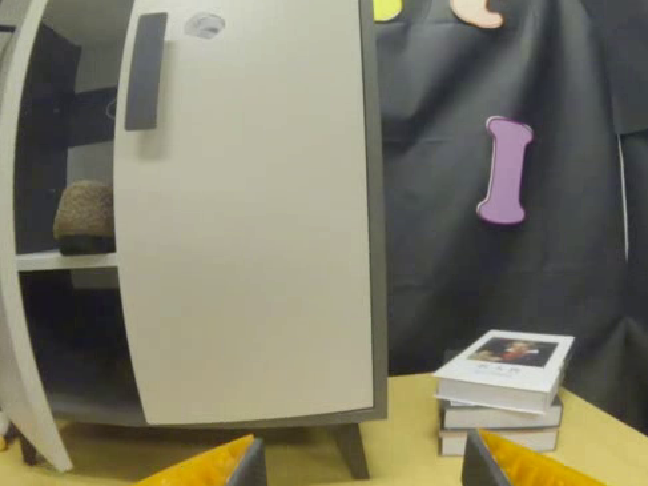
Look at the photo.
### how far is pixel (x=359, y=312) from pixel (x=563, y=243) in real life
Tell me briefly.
About 765 millimetres apart.

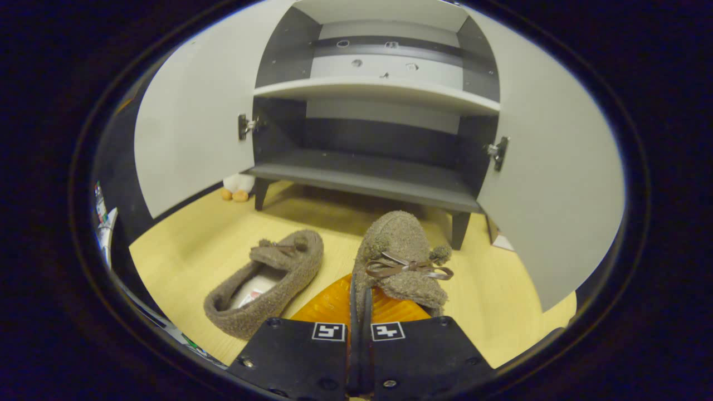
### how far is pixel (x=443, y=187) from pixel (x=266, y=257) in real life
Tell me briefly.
About 316 millimetres apart.

